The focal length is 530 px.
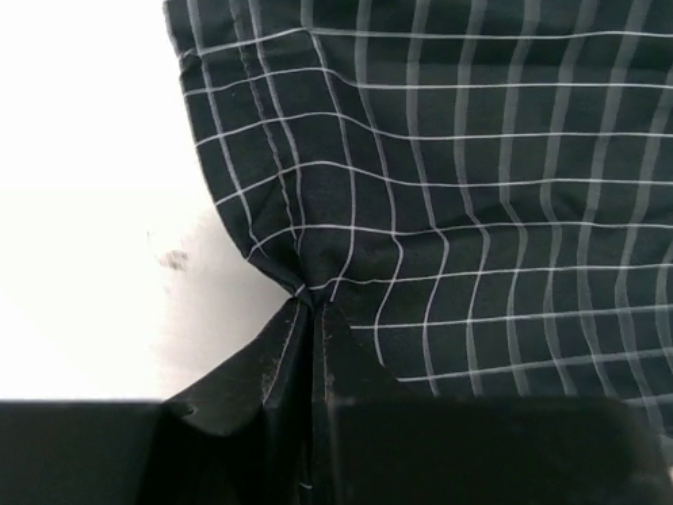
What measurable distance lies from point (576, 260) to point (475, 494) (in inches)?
7.01

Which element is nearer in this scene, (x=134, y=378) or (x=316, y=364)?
(x=316, y=364)

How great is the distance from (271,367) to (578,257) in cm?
13.9

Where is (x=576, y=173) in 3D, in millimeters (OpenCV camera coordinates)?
(84, -27, 184)

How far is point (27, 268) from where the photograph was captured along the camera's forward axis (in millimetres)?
164

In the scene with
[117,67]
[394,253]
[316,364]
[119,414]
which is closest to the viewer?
[119,414]

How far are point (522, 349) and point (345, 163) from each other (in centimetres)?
9.4

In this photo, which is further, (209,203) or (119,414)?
(209,203)

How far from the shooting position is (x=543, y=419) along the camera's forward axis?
33 mm

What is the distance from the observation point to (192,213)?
0.548ft

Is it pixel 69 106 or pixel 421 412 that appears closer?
pixel 421 412

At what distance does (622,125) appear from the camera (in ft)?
0.595

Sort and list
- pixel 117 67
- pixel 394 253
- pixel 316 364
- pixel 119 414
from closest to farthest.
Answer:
pixel 119 414, pixel 316 364, pixel 117 67, pixel 394 253

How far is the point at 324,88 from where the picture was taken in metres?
0.165

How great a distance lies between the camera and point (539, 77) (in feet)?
0.575

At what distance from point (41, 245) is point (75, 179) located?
2.4 centimetres

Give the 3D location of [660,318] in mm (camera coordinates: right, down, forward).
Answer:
(121, 25, 197)

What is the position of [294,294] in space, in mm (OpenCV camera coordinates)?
(-14, 14, 172)

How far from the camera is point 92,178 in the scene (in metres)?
0.160

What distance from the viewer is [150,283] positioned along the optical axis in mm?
170

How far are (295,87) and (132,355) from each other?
0.105 m

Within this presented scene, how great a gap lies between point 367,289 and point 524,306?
0.059 metres

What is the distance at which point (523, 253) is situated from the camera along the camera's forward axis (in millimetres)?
187
